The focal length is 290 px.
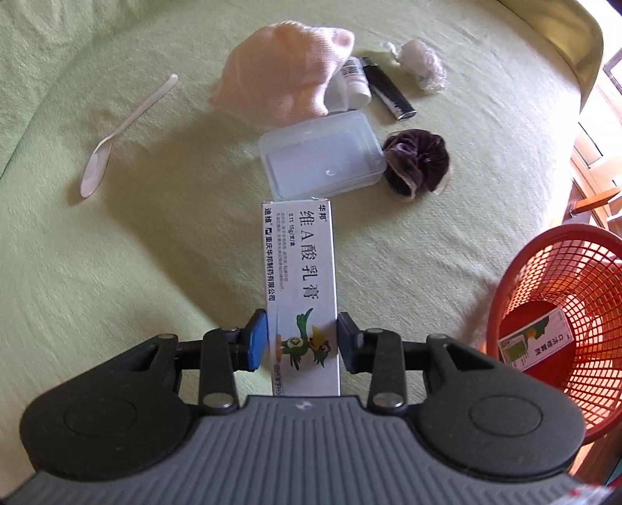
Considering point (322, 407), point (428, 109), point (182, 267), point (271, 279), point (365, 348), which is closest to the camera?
point (322, 407)

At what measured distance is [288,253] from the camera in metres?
0.138

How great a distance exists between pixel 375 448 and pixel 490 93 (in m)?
0.386

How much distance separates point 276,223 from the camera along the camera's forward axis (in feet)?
0.458

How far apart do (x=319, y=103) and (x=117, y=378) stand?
0.194 metres

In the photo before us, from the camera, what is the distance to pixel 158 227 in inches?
8.27

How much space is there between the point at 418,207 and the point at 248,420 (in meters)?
0.215

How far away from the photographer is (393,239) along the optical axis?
0.222 metres

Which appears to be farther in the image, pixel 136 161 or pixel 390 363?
pixel 136 161

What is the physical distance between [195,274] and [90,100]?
0.820 feet

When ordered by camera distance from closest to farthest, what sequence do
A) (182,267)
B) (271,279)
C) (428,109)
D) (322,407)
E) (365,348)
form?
1. (322,407)
2. (365,348)
3. (271,279)
4. (182,267)
5. (428,109)

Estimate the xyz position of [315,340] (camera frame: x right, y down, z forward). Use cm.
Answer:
(0.3, 4.1, 13.5)

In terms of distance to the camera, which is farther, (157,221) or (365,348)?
(157,221)

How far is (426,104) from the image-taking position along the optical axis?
251 millimetres

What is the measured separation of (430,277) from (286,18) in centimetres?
32.5

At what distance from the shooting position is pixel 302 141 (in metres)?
0.221

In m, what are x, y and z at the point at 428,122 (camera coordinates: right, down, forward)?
(0.115, -0.126, 0.246)

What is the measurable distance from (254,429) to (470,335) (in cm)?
22.2

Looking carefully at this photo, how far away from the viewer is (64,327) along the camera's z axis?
7.29 inches

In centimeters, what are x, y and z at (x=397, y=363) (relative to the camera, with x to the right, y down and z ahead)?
(2.6, 3.2, 7.9)

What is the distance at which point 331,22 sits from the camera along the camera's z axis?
0.877ft

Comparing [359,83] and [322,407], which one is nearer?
[322,407]

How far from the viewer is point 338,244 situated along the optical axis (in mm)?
219
